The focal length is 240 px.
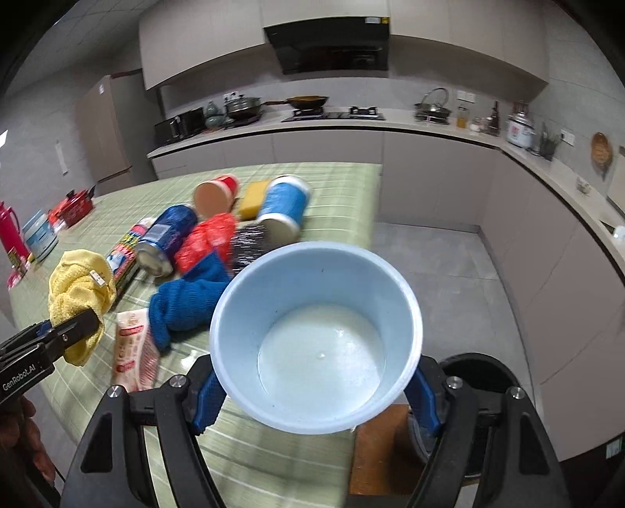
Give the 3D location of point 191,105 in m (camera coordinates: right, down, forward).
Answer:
(-1.280, -1.712, 1.834)

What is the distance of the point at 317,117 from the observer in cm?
145.7

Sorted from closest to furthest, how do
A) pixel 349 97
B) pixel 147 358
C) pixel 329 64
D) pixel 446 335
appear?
pixel 147 358, pixel 446 335, pixel 329 64, pixel 349 97

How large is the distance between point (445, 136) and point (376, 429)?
1.650 meters

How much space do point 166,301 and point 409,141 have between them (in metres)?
1.619

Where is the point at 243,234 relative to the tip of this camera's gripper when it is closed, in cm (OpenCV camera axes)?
(-8.0, -7.4, 12.7)

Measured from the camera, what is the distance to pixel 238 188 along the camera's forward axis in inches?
15.98

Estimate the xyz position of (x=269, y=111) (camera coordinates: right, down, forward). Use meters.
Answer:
(-0.412, -1.459, 1.859)

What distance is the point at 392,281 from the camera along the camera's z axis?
92mm

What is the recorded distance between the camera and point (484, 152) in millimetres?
1189

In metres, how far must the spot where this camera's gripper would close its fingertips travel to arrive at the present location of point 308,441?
0.083

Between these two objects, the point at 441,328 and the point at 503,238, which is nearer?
the point at 441,328

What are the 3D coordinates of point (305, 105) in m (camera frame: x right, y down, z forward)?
(-0.065, -1.225, 1.494)

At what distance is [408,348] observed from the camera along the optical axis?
77 millimetres

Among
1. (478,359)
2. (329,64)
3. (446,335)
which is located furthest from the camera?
(329,64)

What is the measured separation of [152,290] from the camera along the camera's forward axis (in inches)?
10.48

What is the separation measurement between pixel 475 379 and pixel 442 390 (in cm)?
45.1

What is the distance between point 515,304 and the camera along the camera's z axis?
3.463 feet

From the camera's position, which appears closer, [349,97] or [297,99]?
[297,99]

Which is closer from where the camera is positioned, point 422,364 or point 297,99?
point 422,364

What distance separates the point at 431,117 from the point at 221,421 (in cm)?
198.7

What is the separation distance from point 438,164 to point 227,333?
173.3 centimetres

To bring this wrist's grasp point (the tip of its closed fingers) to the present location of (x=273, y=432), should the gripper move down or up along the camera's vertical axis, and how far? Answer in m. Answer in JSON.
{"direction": "down", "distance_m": 0.080}

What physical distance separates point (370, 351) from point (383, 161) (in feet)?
5.368

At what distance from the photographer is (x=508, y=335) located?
0.991 metres

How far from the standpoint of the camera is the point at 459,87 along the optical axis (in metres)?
1.271

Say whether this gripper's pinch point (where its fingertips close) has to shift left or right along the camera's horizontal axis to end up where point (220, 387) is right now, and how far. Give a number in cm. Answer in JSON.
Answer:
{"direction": "left", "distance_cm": 3.9}
